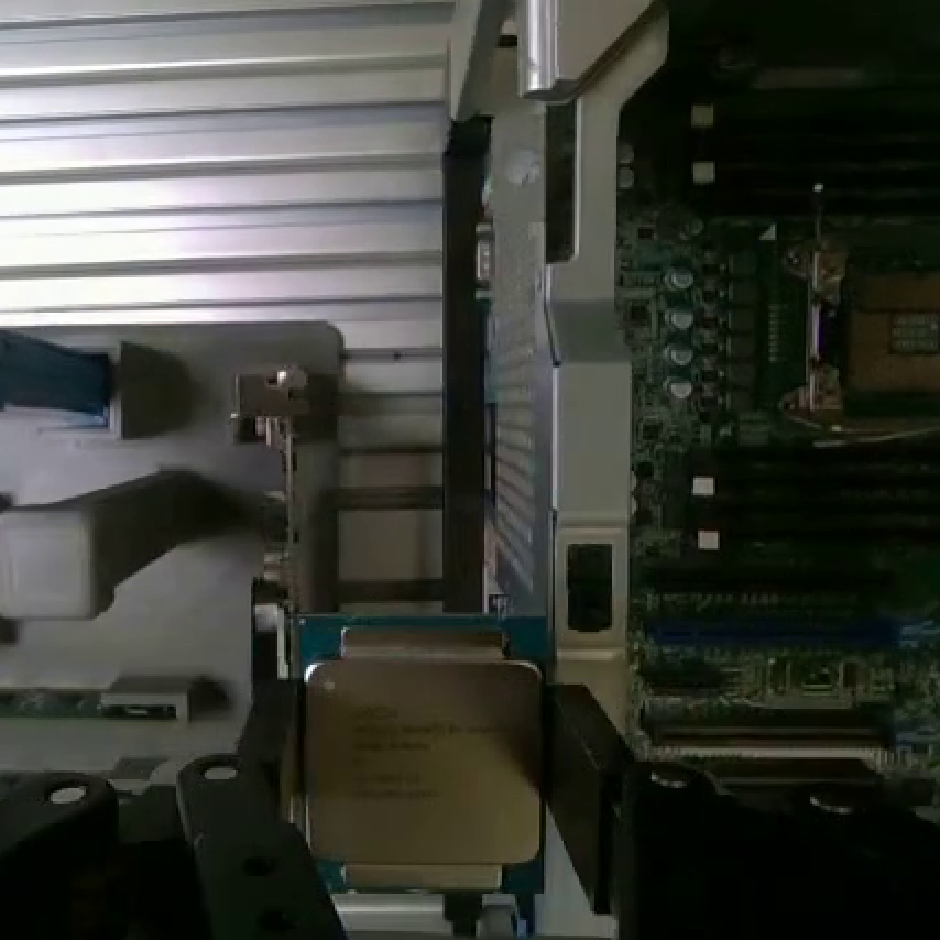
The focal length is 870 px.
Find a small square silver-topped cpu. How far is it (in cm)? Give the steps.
Position in the image: (423, 749)
Edges: (422, 661), (422, 866)
Apparent size = 866 - 661 = 205 px
Actual size ≈ 3.5 cm
Depth = focal length * actual size / apparent size = 870 * 3.5 / 205 = 14.9 cm
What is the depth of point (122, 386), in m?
0.325
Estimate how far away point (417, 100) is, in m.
0.352
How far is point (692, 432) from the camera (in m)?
0.340
